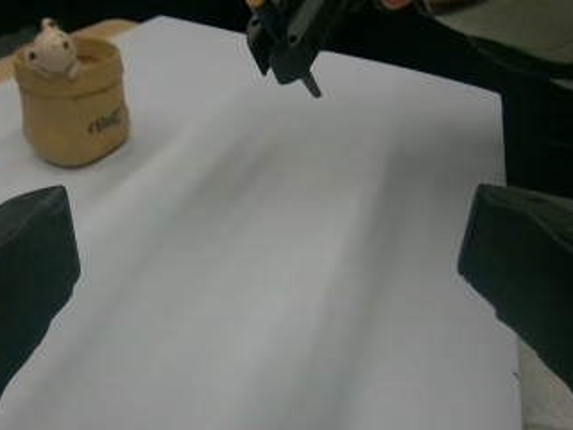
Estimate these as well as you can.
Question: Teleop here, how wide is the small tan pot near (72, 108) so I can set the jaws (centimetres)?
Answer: Around 7.5 cm, I'd say.

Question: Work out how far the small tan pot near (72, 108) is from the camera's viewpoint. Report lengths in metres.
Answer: The depth is 0.281 m.

